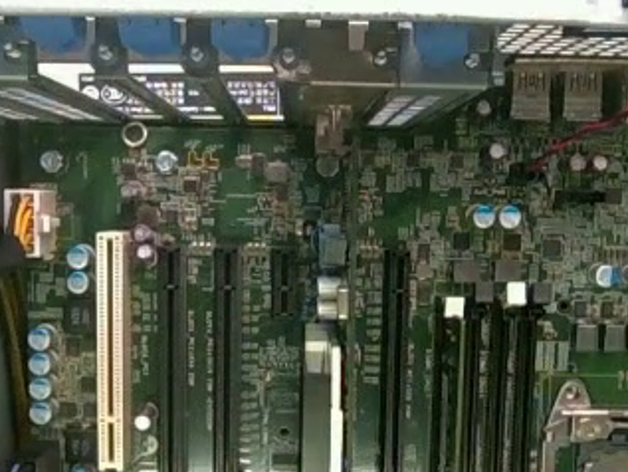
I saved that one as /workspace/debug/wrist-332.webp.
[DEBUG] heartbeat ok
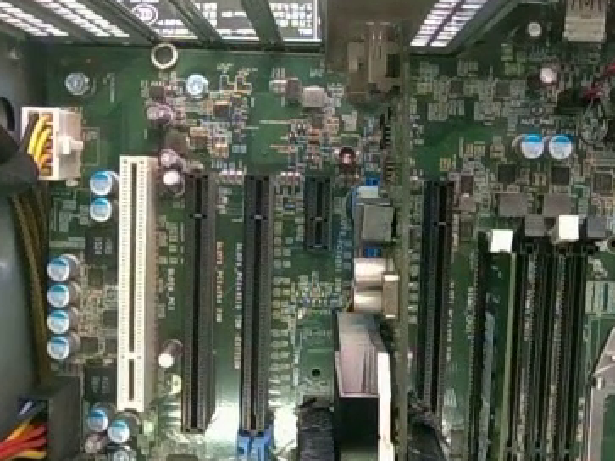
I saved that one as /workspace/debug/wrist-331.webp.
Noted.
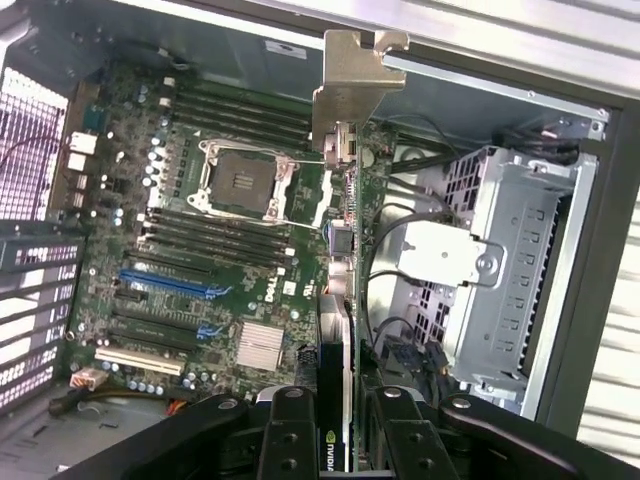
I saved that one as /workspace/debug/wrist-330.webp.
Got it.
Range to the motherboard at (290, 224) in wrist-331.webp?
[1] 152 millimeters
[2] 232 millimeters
2
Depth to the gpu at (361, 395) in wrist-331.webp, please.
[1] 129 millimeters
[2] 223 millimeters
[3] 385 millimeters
1
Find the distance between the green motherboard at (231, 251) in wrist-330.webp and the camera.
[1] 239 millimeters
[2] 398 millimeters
2
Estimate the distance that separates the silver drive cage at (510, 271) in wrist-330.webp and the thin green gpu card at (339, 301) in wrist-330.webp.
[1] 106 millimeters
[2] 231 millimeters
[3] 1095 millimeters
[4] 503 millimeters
2
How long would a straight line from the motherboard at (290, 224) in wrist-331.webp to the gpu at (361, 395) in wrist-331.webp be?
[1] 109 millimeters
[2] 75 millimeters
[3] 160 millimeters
1
